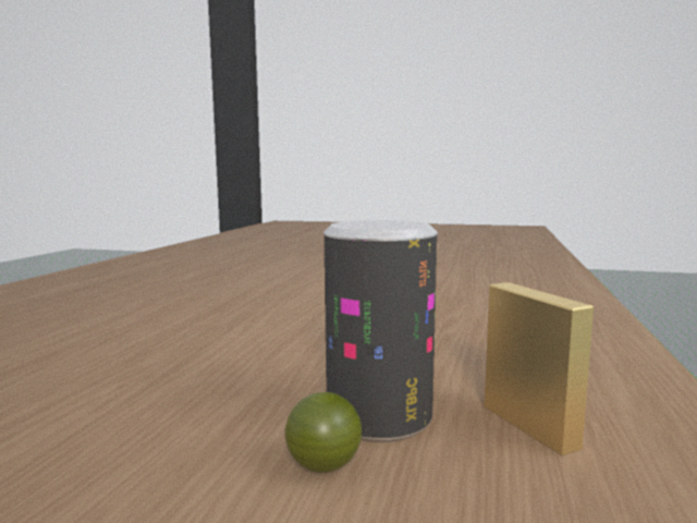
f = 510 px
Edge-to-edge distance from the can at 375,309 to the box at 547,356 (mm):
38
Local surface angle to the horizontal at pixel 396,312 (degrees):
90
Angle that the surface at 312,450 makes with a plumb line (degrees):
1
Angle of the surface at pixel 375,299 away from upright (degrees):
0
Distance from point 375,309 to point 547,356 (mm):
99
